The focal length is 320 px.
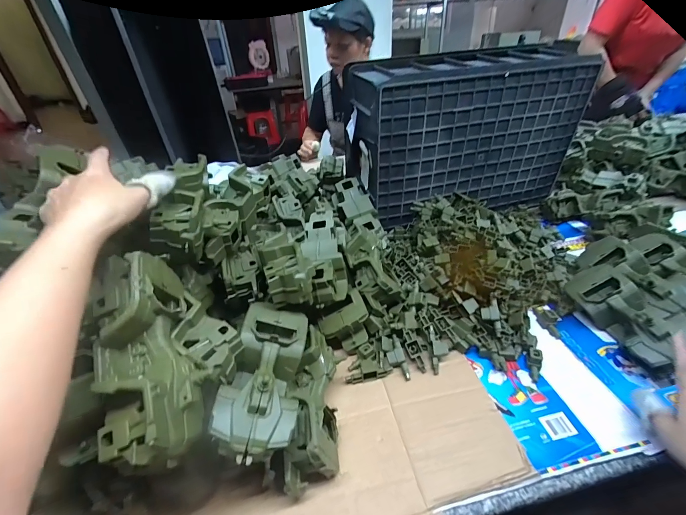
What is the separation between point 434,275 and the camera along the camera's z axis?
1.761 feet

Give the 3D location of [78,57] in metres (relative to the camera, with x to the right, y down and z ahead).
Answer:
(-0.567, -0.429, 0.682)

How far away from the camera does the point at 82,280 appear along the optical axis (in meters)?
0.239

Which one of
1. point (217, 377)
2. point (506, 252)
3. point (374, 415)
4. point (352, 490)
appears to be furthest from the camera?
point (506, 252)

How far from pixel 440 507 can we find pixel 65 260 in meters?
0.411

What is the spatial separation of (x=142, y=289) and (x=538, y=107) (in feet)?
2.561

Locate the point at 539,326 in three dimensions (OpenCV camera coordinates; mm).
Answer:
(324, 115, 525)

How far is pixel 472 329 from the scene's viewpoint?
0.496 metres

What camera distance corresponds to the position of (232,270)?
475 millimetres

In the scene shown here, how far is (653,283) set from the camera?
1.604 feet

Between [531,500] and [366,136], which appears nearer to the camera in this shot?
[531,500]

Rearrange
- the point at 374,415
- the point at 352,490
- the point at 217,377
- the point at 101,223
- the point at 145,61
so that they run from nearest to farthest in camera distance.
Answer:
the point at 101,223 < the point at 217,377 < the point at 352,490 < the point at 374,415 < the point at 145,61

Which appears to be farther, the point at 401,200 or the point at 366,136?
the point at 401,200

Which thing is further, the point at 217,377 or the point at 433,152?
the point at 433,152

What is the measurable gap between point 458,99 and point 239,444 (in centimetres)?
64.6

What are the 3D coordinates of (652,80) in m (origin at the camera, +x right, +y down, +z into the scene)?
(1.361, -0.776, 1.396)

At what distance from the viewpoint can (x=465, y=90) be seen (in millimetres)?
596

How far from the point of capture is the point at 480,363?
474 mm

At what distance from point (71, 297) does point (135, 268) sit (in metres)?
0.056

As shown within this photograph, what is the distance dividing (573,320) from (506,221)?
208 millimetres

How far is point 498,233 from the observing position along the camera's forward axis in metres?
0.569

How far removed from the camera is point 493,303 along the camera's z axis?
0.494 m

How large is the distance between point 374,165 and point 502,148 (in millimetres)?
294
